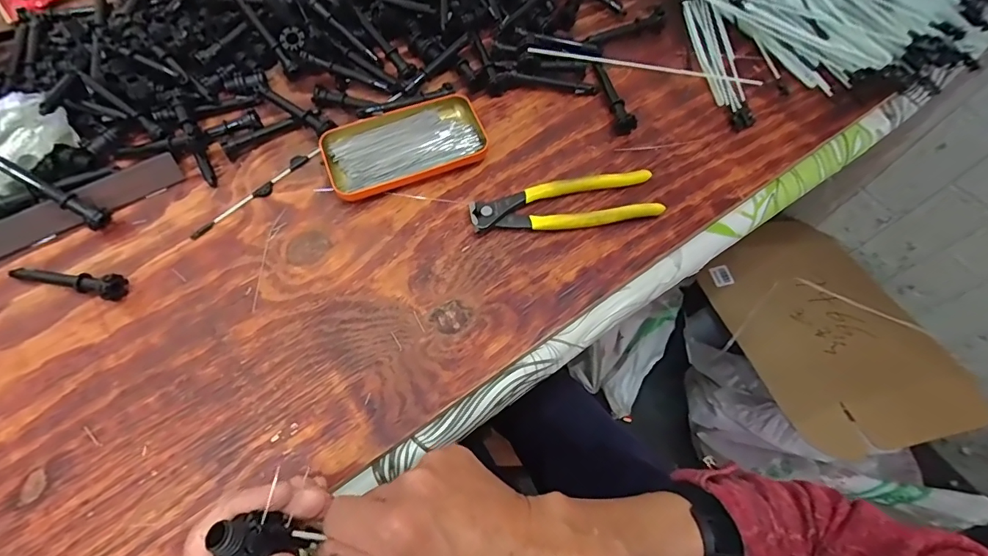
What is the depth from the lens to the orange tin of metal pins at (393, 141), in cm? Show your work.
Edges: (326, 171), (480, 121)
Physical size parallel to the image plane ~ 14.8 cm
Size in pixels = sqrt((480 - 326)**2 + (171 - 121)**2) = 162 px
Focal length ~ 480 px
Distance = focal length * physical size / size in pixels = 480 * 14.8 / 162 = 43.9 cm
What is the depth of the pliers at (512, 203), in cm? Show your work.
Edges: (475, 232), (662, 204)
Physical size parallel to the image plane ~ 16.3 cm
Size in pixels = sqrt((662 - 475)**2 + (232 - 204)**2) = 189 px
Distance = focal length * physical size / size in pixels = 480 * 16.3 / 189 = 41.4 cm
